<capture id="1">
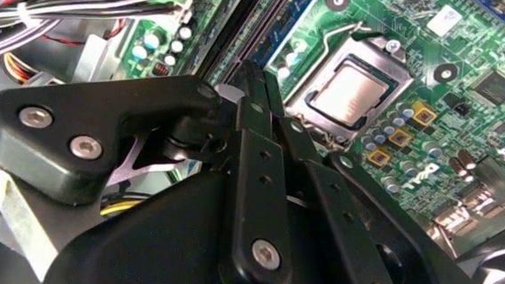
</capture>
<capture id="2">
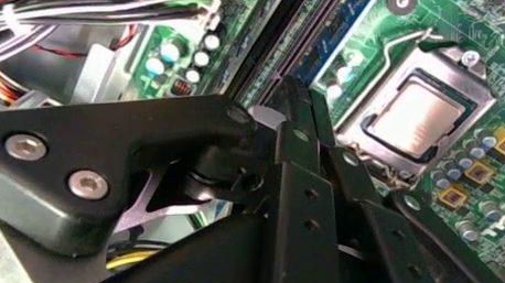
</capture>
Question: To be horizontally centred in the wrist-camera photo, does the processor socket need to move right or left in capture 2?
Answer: Left.

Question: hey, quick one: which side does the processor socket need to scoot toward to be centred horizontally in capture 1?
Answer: Left.

